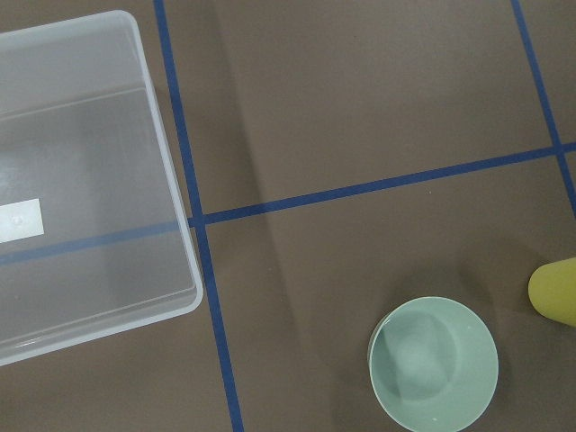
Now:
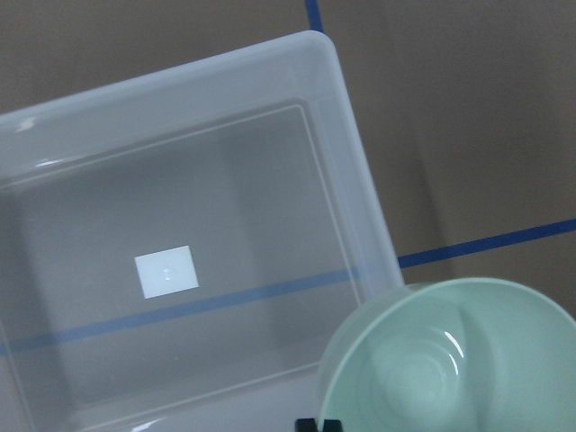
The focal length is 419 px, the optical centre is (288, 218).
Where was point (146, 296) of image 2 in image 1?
out of view
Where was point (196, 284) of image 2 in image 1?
[42, 232]
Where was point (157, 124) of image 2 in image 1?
[16, 95]
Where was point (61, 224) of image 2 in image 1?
out of view
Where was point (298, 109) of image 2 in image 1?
[143, 91]
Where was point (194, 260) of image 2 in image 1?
[42, 211]
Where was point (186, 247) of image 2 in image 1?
[36, 200]
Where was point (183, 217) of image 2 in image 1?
[36, 175]
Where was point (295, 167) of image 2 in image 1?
[136, 138]
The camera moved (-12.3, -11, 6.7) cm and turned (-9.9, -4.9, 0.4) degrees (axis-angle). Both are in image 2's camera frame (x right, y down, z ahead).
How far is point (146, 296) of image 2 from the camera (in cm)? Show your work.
Same point in image 1: out of view, so can't triangulate
Depth ~ 34.1 cm
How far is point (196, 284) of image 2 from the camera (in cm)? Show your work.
Same point in image 1: (42, 232)
Lens distortion: small
With the camera's turn undone = (42, 232) rotated by (9.9, 4.9, -0.4) degrees = (86, 162)
Shift in y = 162 - 284 = -122 px
Pixels from centre = 162 - 218 = -56 px
Depth = (focal length * move down - pixels from centre * move ahead) / shift = (419 * (-11) - (-56) * 6.7) / (-122) = (-4609 - (-375.2)) / (-122) = -4233.8 / (-122) = 34.7 cm
